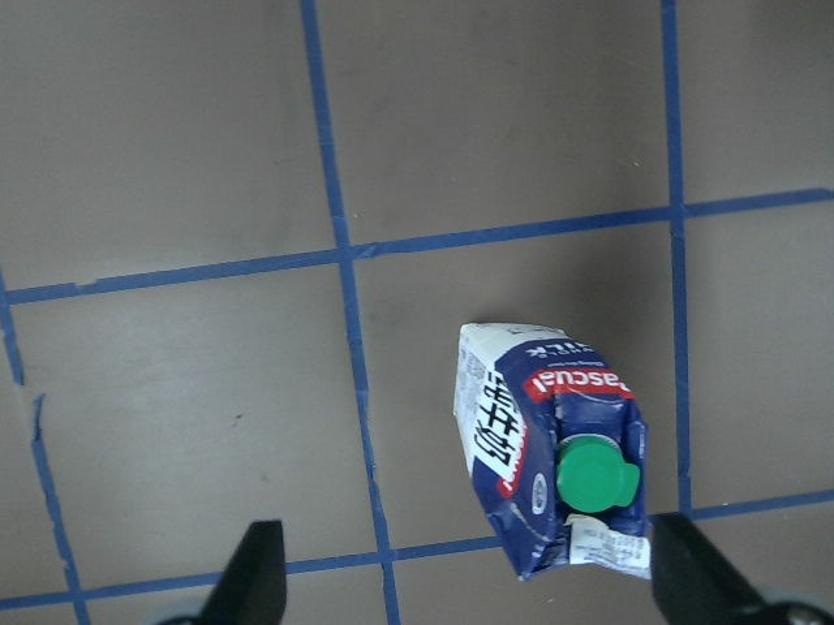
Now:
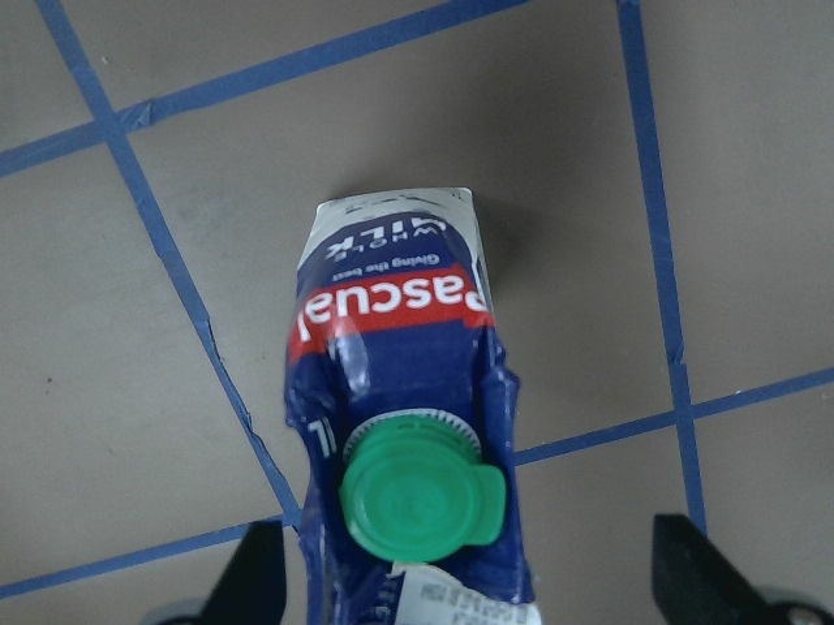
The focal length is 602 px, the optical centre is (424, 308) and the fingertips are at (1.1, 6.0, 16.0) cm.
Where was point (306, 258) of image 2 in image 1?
[502, 354]
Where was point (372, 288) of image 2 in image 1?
[573, 372]
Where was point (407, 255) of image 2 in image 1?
[586, 360]
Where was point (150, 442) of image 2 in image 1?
[295, 477]
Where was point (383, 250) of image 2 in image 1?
[570, 356]
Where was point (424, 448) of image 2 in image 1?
[603, 450]
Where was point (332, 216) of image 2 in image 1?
[497, 333]
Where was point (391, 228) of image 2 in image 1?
[565, 345]
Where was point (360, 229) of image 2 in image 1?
[544, 344]
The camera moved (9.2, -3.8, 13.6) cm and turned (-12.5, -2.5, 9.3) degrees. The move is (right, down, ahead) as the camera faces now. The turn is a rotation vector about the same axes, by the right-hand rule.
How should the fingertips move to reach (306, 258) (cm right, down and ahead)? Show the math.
Match in image 1: (502, 354)
Lens distortion: small
With the camera's turn undone = (502, 354) rotated by (12.5, 2.5, -9.3) degrees = (525, 207)
Parallax in x = 525 - 306 = 219 px
Pixels from centre = 525 - 424 = 101 px
Depth = (focal length × move right - pixels from centre × move ahead) / parallax = (602 × 9.2 - 101 × 13.6) / 219 = (5538.4 - 1373.6) / 219 = 4164.8 / 219 = 19.0 cm
Right of the camera = (x - centre x) × depth / focal length = (306 - 424) × 19.0 / 602 = -3.7 cm
Down from the camera = (y - centre y) × depth / focal length = (258 - 308) × 19.0 / 602 = -1.6 cm
From the fingertips = (right, down, depth) - fingertips = (-3.7, -1.6, 19.0) - (1.1, 6.0, 16.0) = (-4.8, -7.6, 3.0) cm
Is that point where the fingertips would close? no
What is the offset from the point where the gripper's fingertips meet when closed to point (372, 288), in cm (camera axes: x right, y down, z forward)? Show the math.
Match in image 1: (573, 372)
Lens distortion: small
With the camera's turn undone = (573, 372) rotated by (12.5, 2.5, -9.3) degrees = (600, 213)
Parallax in x = 600 - 372 = 228 px
Pixels from centre = 600 - 424 = 176 px
Depth = (focal length × move right - pixels from centre × move ahead) / parallax = (602 × 9.2 - 176 × 13.6) / 228 = (5538.4 - 2393.6) / 228 = 3144.8 / 228 = 13.8 cm
Right of the camera = (x - centre x) × depth / focal length = (372 - 424) × 13.8 / 602 = -1.2 cm
Down from the camera = (y - centre y) × depth / focal length = (288 - 308) × 13.8 / 602 = -0.5 cm
From the fingertips = (right, down, depth) - fingertips = (-1.2, -0.5, 13.8) - (1.1, 6.0, 16.0) = (-2.3, -6.5, -2.2) cm
Is that point where the fingertips would close? no
